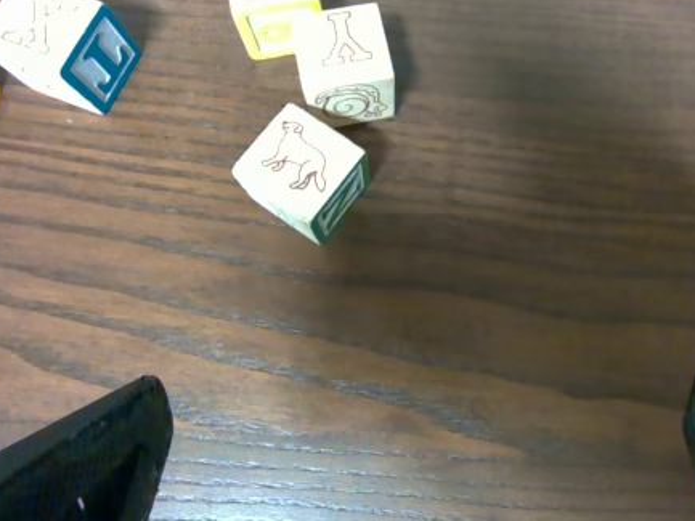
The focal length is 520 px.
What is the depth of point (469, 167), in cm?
19.4
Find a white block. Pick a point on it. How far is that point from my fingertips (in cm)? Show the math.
Where the fingertips would meet: at (416, 421), depth ≈ 9.5 cm
White block: at (345, 64), depth ≈ 16.7 cm
Ahead = object depth − fingertip depth = 16.7 − 9.5 = 7.2 cm
Right of the fingertips ≈ -2.3 cm
Down from the fingertips ≈ -8.8 cm
Total distance = √(ahead² + right² + down²) = √(7.2² + (-2.3)² + (-8.8)²) = 11.6 cm
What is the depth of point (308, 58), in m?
0.168
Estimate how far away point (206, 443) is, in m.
0.164
